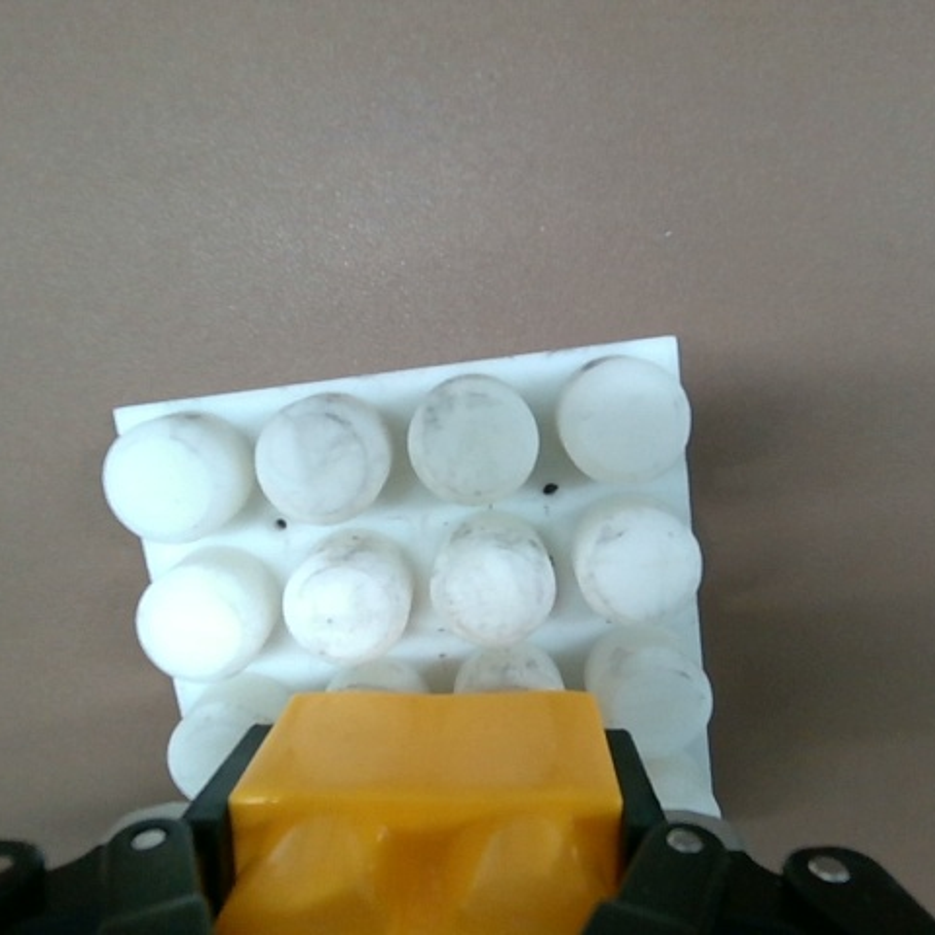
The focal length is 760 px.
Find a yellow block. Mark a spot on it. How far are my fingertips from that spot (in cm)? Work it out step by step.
Where the fingertips would meet: pixel (439, 761), depth: about 16.4 cm
Yellow block: pixel (392, 813), depth: about 11.5 cm
Forward = object depth - fingertip depth = 11.5 - 16.4 = -4.9 cm
Right of the fingertips: about -0.4 cm
Down from the fingertips: about -1.1 cm
Straight-line distance = sqrt(forward^2 + right^2 + down^2) = sqrt((-4.9)^2 + (-0.4)^2 + (-1.1)^2) = 5.0 cm
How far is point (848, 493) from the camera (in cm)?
18.1
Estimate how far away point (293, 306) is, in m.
0.170
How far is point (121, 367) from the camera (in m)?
0.172
